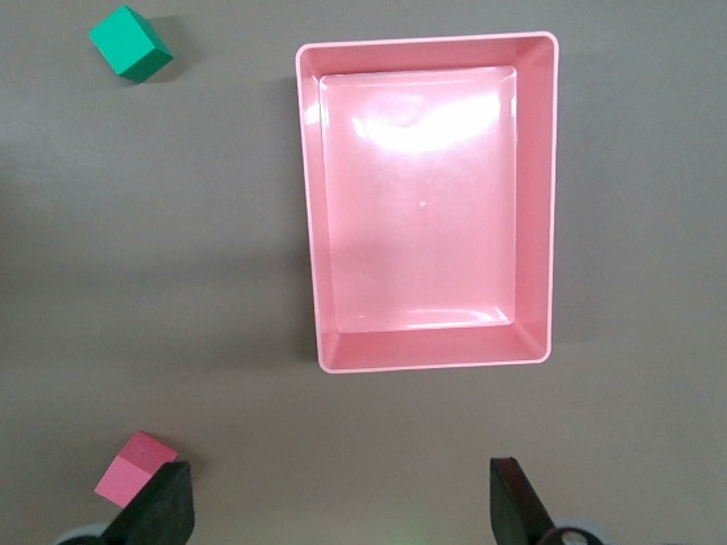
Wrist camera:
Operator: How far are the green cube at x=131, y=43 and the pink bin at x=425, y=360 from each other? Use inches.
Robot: 17.2 inches.
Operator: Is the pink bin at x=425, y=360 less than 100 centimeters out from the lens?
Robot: Yes.
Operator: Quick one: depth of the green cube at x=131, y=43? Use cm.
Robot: 50.9 centimeters.
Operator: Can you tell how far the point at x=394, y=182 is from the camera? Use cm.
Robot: 58.2 centimeters.
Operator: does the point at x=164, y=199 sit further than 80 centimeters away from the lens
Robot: No.
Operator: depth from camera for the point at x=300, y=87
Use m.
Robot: 0.467 meters.
